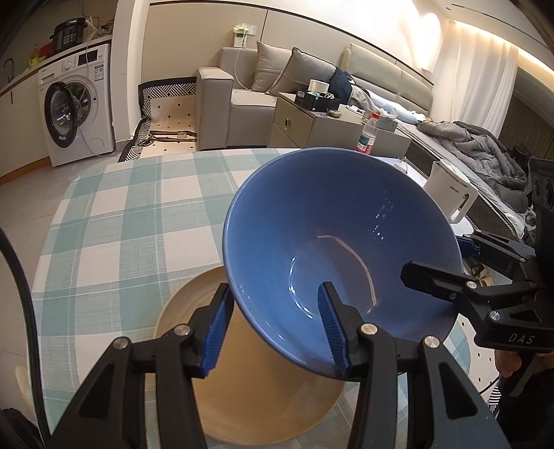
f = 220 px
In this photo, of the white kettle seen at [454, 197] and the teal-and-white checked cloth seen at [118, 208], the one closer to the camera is the teal-and-white checked cloth.
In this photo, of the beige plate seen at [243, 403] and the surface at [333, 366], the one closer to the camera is the surface at [333, 366].
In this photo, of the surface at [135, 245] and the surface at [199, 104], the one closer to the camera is the surface at [135, 245].
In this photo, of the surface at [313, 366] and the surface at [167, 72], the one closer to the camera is the surface at [313, 366].
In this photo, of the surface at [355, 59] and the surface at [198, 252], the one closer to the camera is the surface at [198, 252].
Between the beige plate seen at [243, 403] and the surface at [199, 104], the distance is 1480 millimetres.
